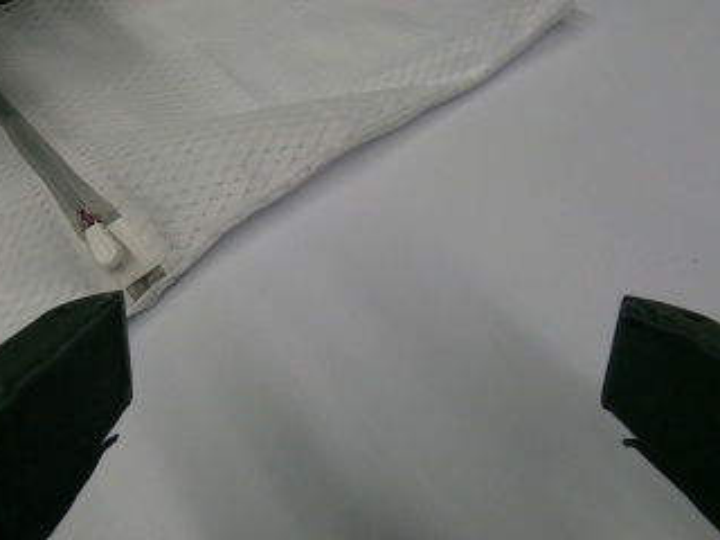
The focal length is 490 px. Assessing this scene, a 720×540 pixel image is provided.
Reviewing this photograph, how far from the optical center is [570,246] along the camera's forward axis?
0.659 feet

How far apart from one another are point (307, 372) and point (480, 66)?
0.198 meters

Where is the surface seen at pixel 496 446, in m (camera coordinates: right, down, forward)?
(0.042, 0.055, 0.156)

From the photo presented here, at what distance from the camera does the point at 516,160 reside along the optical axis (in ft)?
0.760

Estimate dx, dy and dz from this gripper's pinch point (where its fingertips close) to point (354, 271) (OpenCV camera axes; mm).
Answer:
(-1, -6, 83)

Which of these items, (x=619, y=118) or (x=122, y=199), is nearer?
(x=122, y=199)

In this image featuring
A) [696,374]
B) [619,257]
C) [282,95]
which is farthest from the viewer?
[282,95]

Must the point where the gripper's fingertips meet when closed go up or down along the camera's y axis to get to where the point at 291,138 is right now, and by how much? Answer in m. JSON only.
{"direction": "up", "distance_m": 0.070}

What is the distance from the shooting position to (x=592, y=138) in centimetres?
24.1

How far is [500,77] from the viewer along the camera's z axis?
10.69 inches

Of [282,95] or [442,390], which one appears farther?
[282,95]

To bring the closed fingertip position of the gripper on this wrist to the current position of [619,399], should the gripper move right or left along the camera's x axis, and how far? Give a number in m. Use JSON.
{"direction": "right", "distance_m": 0.048}

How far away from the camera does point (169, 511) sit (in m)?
0.143

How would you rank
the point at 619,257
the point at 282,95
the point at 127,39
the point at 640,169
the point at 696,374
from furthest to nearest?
the point at 127,39 → the point at 282,95 → the point at 640,169 → the point at 619,257 → the point at 696,374

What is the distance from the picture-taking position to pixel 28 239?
0.681ft

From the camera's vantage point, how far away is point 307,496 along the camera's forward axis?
0.480 ft

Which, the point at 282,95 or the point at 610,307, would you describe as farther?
the point at 282,95

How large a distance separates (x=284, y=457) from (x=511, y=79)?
8.88 inches

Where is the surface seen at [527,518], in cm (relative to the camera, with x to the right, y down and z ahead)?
(4.7, 7.0, 14.2)

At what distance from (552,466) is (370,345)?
68 millimetres

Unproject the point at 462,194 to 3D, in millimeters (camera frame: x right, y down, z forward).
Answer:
(44, -33, 219)

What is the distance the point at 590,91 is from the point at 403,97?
0.097 m

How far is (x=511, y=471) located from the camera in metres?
0.151

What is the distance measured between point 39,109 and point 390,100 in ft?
0.657

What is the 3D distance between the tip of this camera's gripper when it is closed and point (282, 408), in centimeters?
6.8

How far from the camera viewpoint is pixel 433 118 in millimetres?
251

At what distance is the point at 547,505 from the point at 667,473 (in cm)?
7.3
